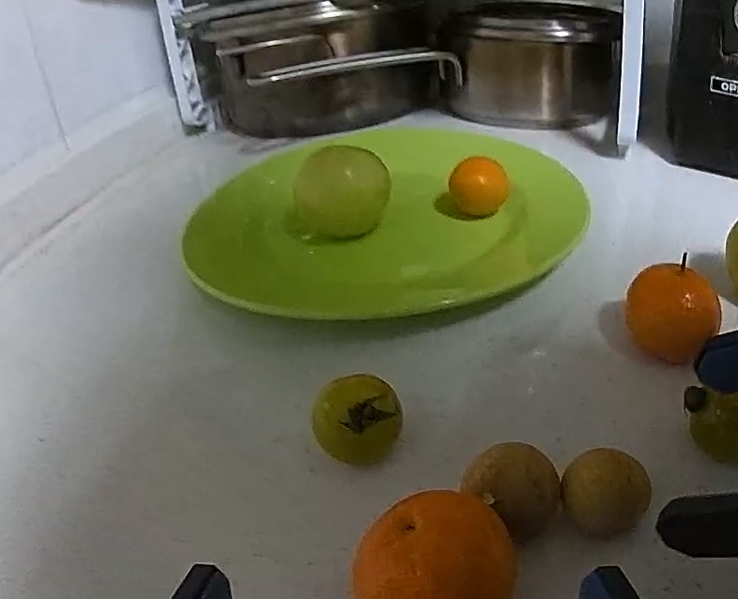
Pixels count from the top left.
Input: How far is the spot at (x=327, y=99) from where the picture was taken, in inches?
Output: 17.9
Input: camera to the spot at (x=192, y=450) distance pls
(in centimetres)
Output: 20.5
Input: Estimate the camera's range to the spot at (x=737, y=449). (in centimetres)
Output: 15.8
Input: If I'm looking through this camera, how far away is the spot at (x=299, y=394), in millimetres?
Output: 221
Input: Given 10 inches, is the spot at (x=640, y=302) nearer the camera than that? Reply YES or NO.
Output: YES
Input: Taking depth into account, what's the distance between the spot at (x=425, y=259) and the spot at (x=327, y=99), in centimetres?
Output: 23.5
